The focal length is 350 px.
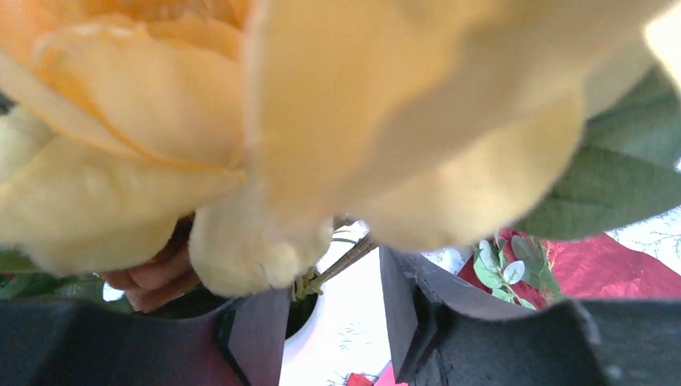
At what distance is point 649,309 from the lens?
0.03 metres

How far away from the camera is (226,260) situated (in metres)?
0.08

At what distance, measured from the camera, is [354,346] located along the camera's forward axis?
14.48 inches

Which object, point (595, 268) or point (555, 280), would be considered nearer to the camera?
point (555, 280)

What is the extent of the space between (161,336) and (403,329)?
2.59 inches

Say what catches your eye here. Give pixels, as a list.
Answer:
- big yellow rose [321, 104]
- thin stem [341, 261]

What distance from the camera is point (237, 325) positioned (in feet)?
0.22

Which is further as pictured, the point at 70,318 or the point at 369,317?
the point at 369,317

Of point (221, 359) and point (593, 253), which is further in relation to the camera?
point (593, 253)

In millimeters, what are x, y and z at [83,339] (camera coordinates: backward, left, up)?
(-33, 25, -14)

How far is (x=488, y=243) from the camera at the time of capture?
40.2 cm

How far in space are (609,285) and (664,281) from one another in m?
0.07

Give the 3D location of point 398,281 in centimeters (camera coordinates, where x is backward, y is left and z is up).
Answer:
(-10.0, -1.6, -2.5)

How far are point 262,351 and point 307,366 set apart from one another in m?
0.30

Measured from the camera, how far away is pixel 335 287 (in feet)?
1.31

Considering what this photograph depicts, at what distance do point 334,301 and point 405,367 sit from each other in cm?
30.9

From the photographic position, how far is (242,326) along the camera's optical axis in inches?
2.84

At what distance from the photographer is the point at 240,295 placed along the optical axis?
7.8cm
